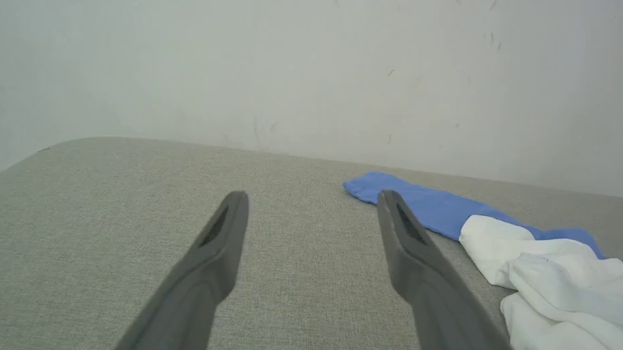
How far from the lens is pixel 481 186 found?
0.46 meters

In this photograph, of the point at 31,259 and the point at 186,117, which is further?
the point at 186,117

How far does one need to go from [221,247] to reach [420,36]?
22.44 inches

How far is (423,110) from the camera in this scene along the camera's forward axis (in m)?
0.62

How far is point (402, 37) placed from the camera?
549mm

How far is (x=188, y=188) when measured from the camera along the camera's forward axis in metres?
0.38

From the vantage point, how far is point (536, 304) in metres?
0.24

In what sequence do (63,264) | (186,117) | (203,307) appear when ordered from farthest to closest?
1. (186,117)
2. (63,264)
3. (203,307)

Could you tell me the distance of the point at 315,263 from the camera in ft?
0.95

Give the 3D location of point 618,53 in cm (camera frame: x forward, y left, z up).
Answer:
(54.7, -56.0, 22.0)

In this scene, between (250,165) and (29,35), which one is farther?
(29,35)

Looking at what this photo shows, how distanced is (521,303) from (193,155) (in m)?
0.41

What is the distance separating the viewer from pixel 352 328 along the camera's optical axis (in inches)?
9.52

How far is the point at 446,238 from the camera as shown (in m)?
0.34

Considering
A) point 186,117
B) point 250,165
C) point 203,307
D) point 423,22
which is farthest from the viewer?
point 186,117

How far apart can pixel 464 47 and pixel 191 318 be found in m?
0.62

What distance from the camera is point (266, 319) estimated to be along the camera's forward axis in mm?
243

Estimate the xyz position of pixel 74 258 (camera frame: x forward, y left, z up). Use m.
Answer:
(0.276, 0.193, -0.068)

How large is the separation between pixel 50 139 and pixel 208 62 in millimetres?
378

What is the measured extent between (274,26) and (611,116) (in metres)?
0.68

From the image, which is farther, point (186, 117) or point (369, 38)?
point (186, 117)

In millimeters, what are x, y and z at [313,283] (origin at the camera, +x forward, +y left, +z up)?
(273, -1, -88)

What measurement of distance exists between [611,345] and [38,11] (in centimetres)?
83.5
